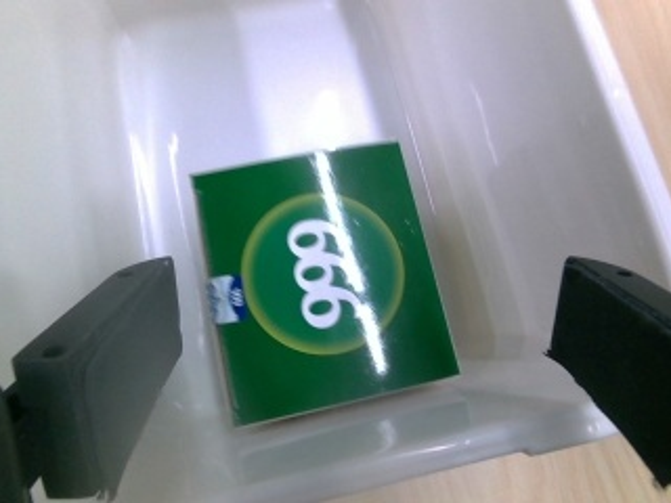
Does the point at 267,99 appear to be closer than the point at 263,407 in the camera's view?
No

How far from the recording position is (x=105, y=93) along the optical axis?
0.221 meters

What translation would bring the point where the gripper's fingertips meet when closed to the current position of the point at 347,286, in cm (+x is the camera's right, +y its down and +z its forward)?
(-0.3, 0.5, 3.8)

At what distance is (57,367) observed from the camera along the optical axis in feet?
0.195

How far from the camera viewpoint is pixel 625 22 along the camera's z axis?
10.81 inches

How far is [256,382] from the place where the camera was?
143 mm

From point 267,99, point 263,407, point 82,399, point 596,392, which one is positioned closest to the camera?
point 82,399

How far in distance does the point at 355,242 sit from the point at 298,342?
3.8 centimetres

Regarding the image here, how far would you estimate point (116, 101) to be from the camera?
0.229 meters

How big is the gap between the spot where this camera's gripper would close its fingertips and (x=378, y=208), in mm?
49

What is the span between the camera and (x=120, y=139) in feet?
0.736

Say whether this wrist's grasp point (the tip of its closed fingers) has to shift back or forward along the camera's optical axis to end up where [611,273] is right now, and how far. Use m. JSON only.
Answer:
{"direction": "back", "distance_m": 0.028}

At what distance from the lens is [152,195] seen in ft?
0.757

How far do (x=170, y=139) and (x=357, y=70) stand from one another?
4.23 inches

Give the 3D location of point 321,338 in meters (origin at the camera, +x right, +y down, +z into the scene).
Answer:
(-0.004, 0.028, 0.146)

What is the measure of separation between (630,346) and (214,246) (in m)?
0.117

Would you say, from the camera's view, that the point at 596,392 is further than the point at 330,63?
No

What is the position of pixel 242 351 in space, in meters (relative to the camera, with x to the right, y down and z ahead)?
(-0.030, 0.032, 0.144)

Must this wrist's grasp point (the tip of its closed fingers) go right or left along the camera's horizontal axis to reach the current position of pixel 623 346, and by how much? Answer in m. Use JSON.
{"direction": "right", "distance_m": 0.042}

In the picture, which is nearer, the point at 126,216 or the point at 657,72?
the point at 126,216

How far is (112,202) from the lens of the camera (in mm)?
200

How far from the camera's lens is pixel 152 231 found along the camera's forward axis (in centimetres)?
22.7

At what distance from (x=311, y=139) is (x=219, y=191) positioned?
0.099 m

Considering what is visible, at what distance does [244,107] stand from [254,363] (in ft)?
0.498

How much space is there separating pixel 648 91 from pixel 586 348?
0.249m

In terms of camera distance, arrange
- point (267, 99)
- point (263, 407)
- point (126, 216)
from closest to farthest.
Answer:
point (263, 407) < point (126, 216) < point (267, 99)

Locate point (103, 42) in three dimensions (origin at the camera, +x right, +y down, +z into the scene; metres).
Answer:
(-0.119, -0.107, 0.230)
